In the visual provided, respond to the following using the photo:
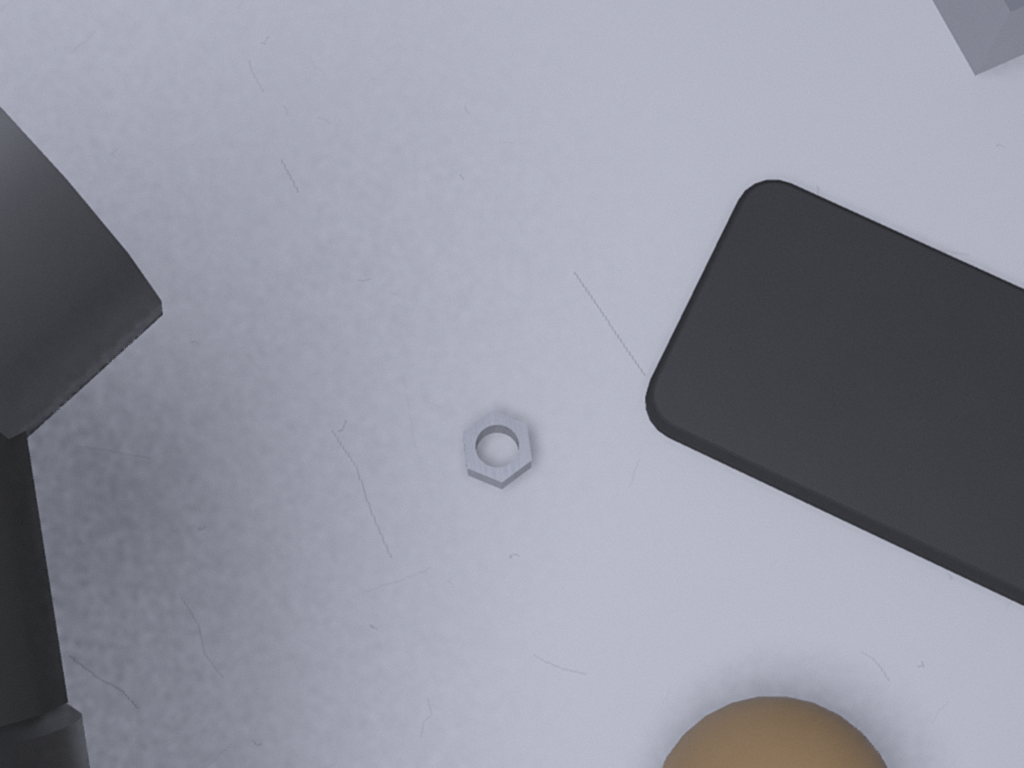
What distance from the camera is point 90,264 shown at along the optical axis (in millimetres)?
316

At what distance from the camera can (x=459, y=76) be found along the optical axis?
53.2cm

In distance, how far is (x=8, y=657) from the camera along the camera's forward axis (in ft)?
1.045

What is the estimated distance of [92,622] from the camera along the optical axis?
49.4 centimetres

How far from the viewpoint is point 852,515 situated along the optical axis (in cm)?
49.4

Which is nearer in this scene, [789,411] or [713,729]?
[713,729]

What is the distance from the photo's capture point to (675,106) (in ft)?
1.739

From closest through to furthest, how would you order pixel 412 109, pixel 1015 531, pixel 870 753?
pixel 870 753
pixel 1015 531
pixel 412 109

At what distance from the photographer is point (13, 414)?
1.062 ft

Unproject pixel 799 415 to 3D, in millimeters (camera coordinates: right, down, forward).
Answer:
(71, 8, 500)

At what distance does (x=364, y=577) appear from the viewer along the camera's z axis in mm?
497

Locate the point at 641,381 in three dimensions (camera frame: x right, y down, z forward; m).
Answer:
(0.033, -0.001, 0.510)

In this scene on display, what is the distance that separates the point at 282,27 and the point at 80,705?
18.4 centimetres

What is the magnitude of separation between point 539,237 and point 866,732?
0.489 feet

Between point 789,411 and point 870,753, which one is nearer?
point 870,753

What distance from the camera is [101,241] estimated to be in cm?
31.5

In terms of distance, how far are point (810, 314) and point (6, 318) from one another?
24.9 cm

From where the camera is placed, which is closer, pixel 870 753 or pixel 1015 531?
pixel 870 753

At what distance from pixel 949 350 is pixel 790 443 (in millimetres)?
47

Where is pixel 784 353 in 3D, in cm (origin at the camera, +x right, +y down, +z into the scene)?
(6.8, -0.8, 50.4)

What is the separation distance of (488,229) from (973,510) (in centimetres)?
14.1

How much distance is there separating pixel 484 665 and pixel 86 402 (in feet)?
0.395

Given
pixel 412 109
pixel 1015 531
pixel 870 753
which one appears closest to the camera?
pixel 870 753
